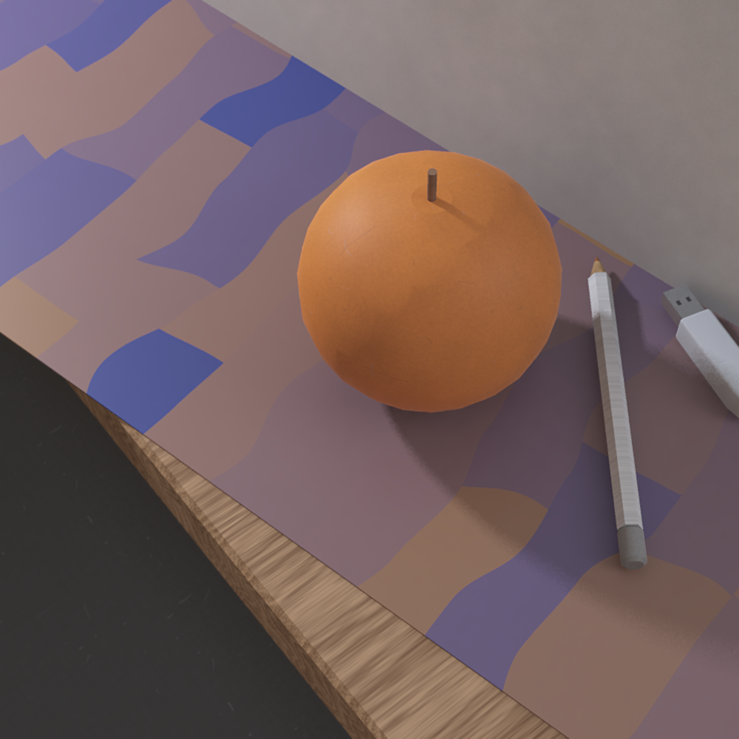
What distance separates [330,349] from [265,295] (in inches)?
2.58

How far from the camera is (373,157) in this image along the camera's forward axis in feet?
1.471

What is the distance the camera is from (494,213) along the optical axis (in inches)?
13.48

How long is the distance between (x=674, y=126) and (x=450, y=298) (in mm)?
89

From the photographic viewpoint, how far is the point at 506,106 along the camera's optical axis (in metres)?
0.413

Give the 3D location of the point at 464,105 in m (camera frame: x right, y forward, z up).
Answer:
(0.032, 0.427, 0.088)

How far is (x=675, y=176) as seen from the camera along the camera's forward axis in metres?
0.379

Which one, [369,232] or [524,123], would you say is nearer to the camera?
[369,232]

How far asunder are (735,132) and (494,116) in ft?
0.302

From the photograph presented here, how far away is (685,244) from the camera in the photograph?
39.6 centimetres

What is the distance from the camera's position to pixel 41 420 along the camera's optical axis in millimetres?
1394

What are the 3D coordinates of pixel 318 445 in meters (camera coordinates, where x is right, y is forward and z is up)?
(-0.015, 0.381, -0.022)

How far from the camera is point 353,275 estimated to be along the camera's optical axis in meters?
0.341

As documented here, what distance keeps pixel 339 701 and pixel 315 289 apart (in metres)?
0.112

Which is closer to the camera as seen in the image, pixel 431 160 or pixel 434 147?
pixel 431 160

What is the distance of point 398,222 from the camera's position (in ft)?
1.114

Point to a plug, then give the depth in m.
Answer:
(706, 344), 0.387 m

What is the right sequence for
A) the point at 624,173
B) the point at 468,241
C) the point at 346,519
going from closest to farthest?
the point at 468,241 < the point at 346,519 < the point at 624,173
